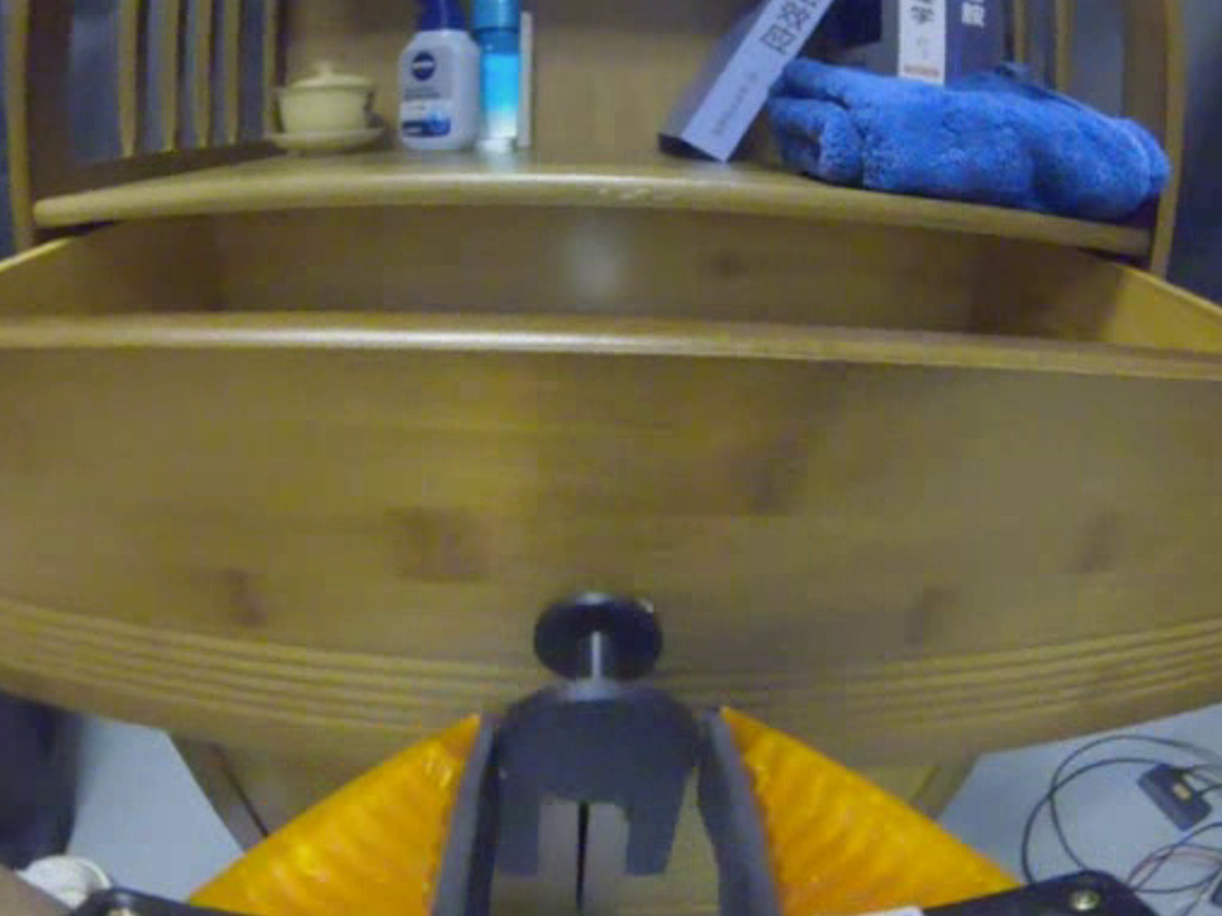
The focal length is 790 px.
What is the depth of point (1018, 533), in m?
0.17
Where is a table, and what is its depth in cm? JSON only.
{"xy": [478, 184], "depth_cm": 30.9}
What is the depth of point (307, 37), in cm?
57.2
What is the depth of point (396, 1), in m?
0.56
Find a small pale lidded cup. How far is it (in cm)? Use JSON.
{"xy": [326, 107], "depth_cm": 51.6}
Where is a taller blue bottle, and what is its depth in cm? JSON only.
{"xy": [497, 54], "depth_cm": 53.3}
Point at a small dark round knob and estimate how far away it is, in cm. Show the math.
Position in the image: (598, 635)
Edges: (533, 637), (661, 637)
Span in the image = 661 − 533 = 128 px
True span ≈ 2.8 cm
Distance from the camera = focal length × true span / span in the image = 790 × 2.8 / 128 = 17.3 cm
